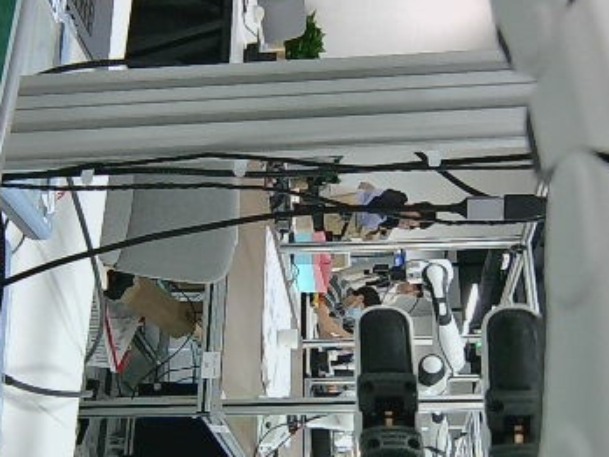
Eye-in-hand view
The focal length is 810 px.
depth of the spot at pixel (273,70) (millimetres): 556
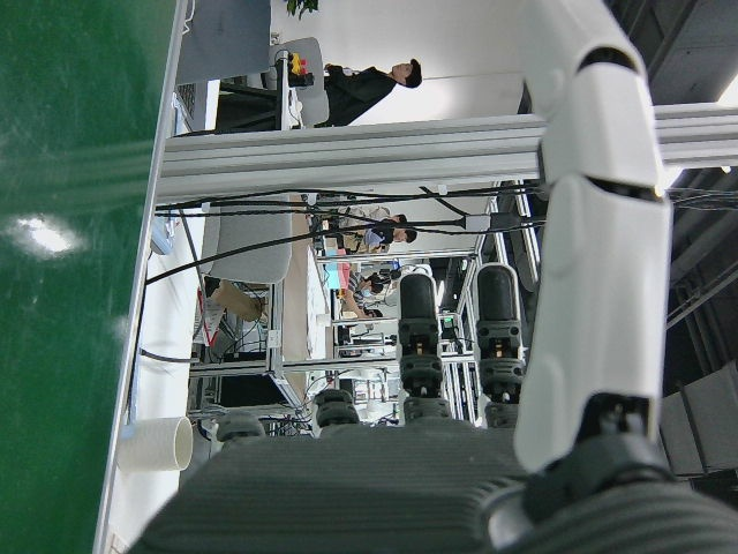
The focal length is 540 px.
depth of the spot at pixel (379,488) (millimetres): 78
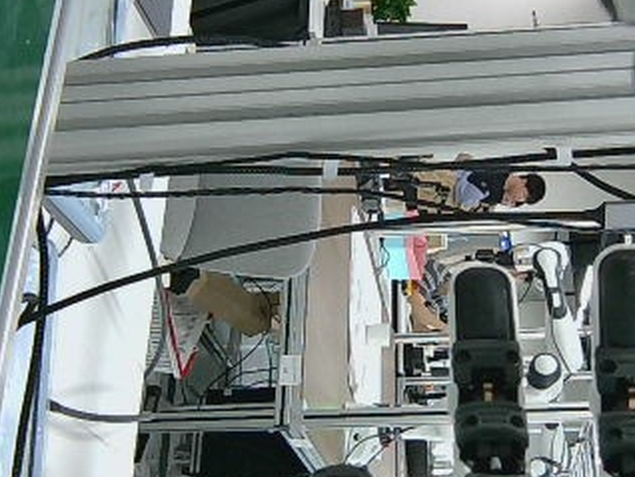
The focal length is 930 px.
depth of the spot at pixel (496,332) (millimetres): 220
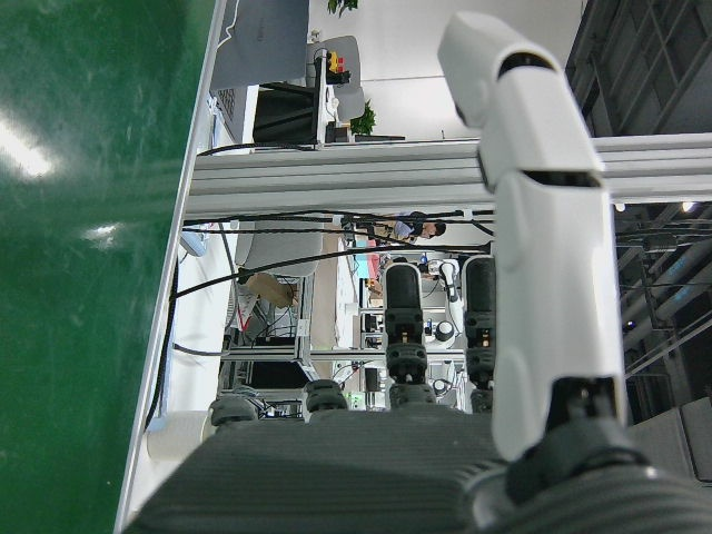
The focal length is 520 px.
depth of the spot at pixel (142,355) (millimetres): 290
